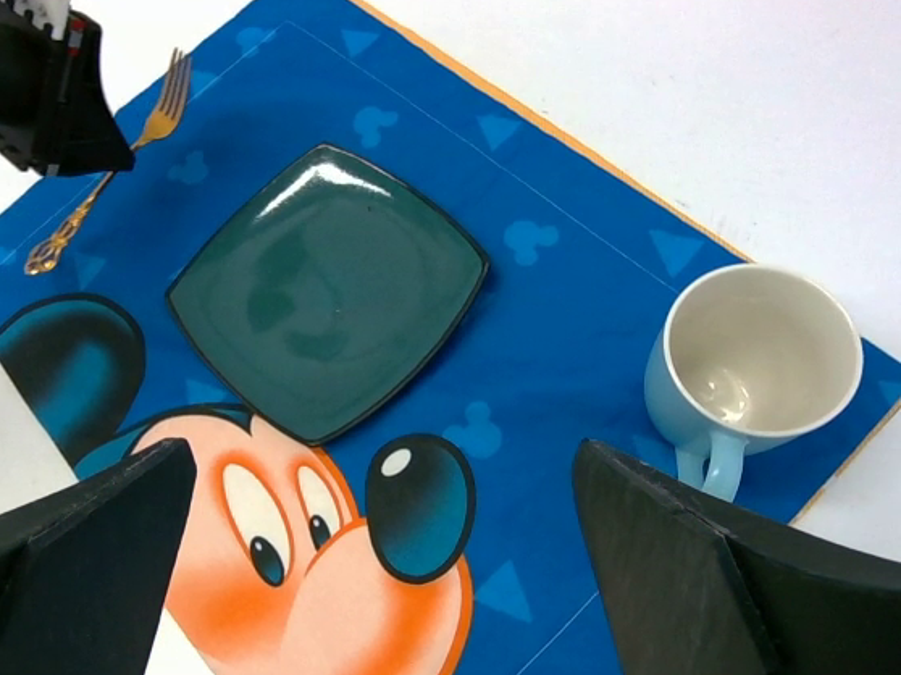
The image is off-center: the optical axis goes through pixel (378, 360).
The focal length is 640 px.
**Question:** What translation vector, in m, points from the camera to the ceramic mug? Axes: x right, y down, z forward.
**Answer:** (0.206, -0.001, 0.344)

